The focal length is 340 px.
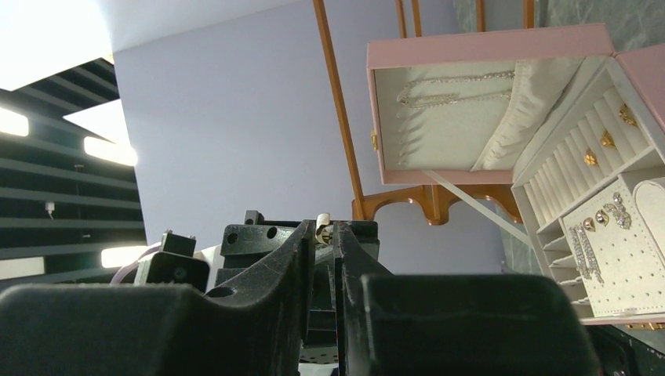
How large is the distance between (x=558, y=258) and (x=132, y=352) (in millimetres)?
452

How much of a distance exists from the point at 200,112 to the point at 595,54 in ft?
2.730

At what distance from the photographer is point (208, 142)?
2.829ft

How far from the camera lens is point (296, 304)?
0.301 feet

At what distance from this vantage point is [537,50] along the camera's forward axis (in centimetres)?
24.2

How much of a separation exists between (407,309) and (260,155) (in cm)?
84.1

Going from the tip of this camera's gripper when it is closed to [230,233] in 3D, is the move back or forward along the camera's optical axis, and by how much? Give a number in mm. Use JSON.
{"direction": "forward", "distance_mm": 77}

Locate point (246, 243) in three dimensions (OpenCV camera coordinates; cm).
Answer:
(-6.0, 3.7, 22.1)

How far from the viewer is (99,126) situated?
5.010 ft

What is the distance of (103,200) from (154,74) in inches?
87.74

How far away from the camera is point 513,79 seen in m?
0.285

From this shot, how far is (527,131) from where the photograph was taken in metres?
0.332

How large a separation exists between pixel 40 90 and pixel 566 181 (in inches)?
123.37

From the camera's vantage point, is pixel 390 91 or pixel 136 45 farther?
pixel 136 45

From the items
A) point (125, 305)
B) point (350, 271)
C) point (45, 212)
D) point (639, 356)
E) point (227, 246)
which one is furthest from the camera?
point (45, 212)

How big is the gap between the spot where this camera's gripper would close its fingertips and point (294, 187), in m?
0.691

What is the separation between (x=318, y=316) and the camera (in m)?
0.226

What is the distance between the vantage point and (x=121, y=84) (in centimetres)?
89.4

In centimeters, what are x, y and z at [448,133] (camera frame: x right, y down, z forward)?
(12.1, -5.8, 37.4)

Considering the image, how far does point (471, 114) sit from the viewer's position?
341 mm

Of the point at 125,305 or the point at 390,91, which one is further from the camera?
the point at 390,91

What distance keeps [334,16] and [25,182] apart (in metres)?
2.444

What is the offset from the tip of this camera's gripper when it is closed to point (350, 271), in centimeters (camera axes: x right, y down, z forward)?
(0.9, 0.3, -6.2)

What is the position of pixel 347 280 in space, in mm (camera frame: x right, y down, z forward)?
(2, 22, 81)

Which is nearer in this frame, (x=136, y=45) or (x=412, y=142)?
(x=412, y=142)

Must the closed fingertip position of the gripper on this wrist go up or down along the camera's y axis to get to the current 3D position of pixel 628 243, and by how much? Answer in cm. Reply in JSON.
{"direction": "down", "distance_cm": 2.4}

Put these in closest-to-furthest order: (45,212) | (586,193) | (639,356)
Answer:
(586,193)
(639,356)
(45,212)
